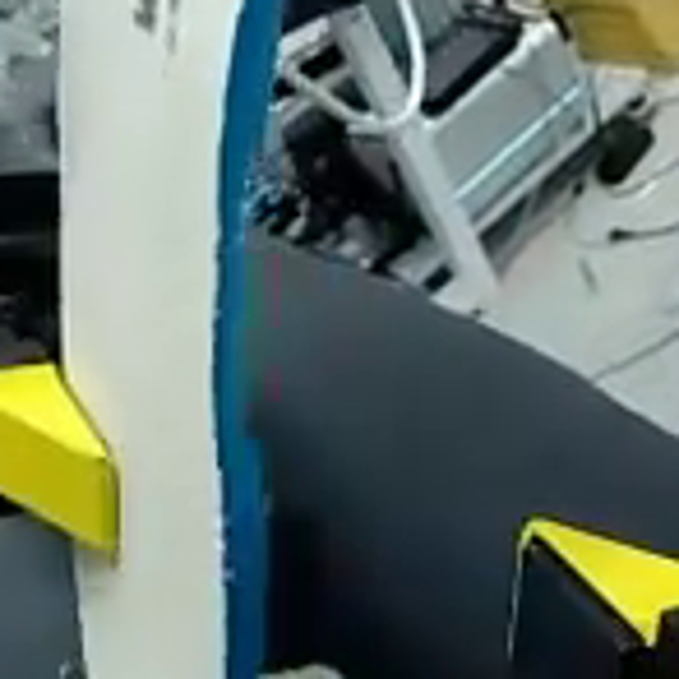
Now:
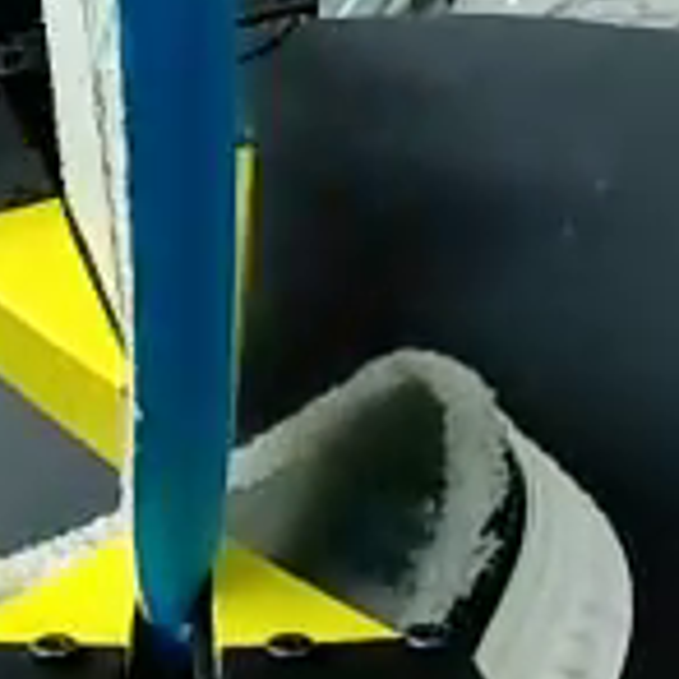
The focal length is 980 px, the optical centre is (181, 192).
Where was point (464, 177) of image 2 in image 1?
[443, 501]
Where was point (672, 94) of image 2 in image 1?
[616, 494]
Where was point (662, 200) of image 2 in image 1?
hidden
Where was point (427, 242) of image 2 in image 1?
[396, 546]
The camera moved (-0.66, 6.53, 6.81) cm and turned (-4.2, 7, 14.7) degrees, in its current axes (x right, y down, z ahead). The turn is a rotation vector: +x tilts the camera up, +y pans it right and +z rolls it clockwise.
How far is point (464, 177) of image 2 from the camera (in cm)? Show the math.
Same point in image 1: (443, 501)
Lens distortion: too large to triangulate
Depth by eye ≈ 26.5 cm
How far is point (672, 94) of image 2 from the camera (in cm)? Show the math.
Same point in image 1: (616, 494)
Lens distortion: too large to triangulate
Depth by eye ≈ 22.7 cm
